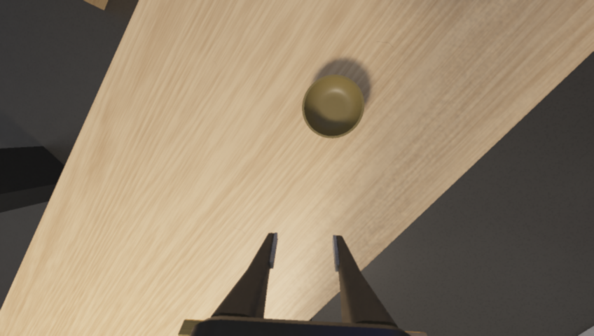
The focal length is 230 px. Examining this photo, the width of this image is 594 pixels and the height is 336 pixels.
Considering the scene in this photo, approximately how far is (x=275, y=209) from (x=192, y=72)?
0.834 feet

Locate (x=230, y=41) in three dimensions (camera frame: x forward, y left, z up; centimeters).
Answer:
(34.7, 9.9, 18.8)

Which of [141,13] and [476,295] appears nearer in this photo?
[141,13]

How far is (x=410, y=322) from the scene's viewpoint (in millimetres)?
1085

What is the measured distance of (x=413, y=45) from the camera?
295mm

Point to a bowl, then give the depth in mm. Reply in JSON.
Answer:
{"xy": [333, 106], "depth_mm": 325}

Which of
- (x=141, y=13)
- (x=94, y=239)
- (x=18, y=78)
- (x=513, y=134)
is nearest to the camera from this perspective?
(x=141, y=13)

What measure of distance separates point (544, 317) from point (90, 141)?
163.1 centimetres

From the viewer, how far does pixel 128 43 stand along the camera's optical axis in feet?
1.267

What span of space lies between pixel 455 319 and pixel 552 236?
51.3 centimetres

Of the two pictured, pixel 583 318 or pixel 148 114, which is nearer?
pixel 148 114

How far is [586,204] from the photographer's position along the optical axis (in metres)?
0.863

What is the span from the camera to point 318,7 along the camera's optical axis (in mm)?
313

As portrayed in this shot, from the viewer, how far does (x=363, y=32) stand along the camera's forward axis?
1.003 ft

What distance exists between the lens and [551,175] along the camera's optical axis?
2.863ft

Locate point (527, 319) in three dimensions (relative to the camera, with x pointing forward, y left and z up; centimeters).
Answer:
(97.0, -95.8, -63.0)

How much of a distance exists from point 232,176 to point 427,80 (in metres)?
0.310

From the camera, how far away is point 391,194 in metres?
0.330
